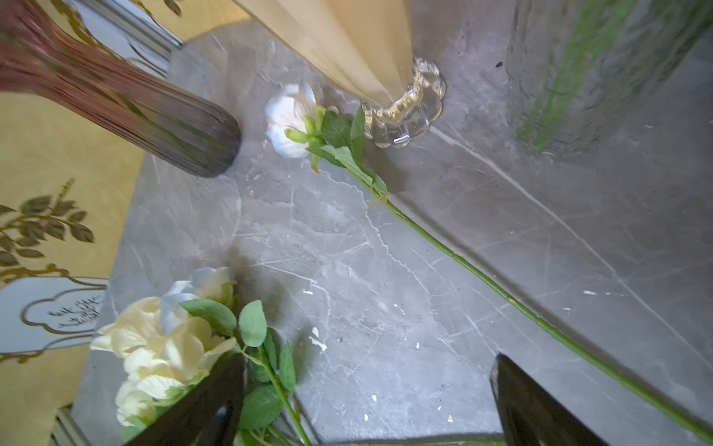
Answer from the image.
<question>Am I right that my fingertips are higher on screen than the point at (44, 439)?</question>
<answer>yes</answer>
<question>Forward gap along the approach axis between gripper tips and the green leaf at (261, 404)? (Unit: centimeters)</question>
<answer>~8.8 centimetres</answer>
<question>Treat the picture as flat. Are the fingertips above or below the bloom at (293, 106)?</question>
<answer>below</answer>
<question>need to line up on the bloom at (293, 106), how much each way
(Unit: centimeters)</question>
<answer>left by 7.7 centimetres, up by 7.4 centimetres</answer>
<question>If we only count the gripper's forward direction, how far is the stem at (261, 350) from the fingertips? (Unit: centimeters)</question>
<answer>~12.6 centimetres</answer>
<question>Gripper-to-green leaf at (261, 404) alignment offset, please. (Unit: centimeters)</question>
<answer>left by 10.7 centimetres, down by 18.0 centimetres</answer>
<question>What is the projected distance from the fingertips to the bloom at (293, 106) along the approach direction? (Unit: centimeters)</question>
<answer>~22.3 centimetres</answer>
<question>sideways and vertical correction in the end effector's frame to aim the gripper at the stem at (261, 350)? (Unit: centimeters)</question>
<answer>left by 11.6 centimetres, down by 15.2 centimetres</answer>
